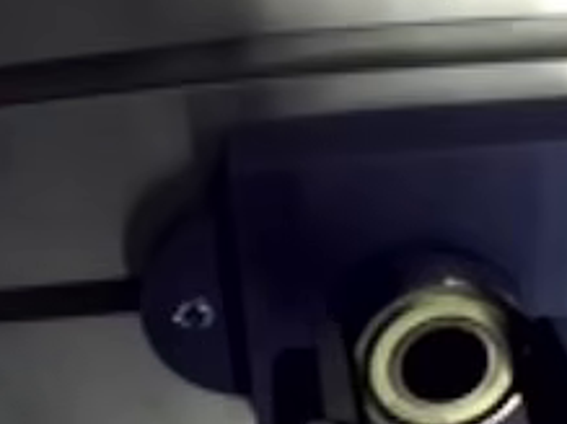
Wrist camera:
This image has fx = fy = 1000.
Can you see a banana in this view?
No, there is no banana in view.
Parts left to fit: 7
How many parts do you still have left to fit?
7 parts
which of the spot at <81, 381> and the dark blue housing at <420, 192> does the camera see from farther away
Tell me briefly.
I think the spot at <81, 381>.
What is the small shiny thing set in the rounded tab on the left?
a screw head
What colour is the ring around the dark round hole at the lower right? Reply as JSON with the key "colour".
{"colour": "pale yellow"}
